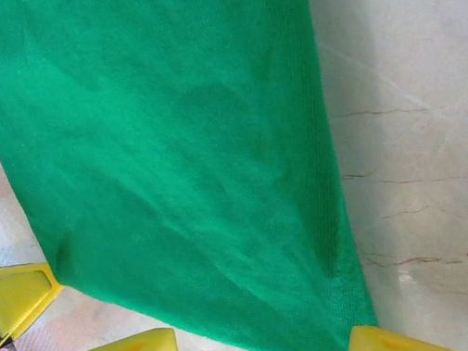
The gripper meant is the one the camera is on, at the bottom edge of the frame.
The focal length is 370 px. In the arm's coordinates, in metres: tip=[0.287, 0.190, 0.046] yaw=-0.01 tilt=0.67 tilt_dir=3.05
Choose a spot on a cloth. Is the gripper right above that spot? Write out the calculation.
Cloth: pixel (335, 337)
Going straight down, the gripper lands at: (322, 287)
Gap right in the image ≈ 0.005 m
Gap up in the image ≈ -0.018 m
Image right, in the arm's axes = (cos(yaw), sin(yaw)) = (cos(-0.01), sin(-0.01)) = (1.000, -0.010)
Image up, in the arm's axes = (-sin(yaw), cos(yaw)) = (0.010, 1.000)
Move = gap right × image right + gap up × image up = 0.005 × (1.000, -0.010) + (-0.018) × (0.010, 1.000) = (0.005, -0.018) m
New position = tip + move = (0.287, 0.190) + (0.005, -0.018) = (0.292, 0.172) m
Length of the move = √(0.005² + (-0.018)²) = 0.019 m
Lined up (within 0.02 m)? 0.019 < 0.02, so yes
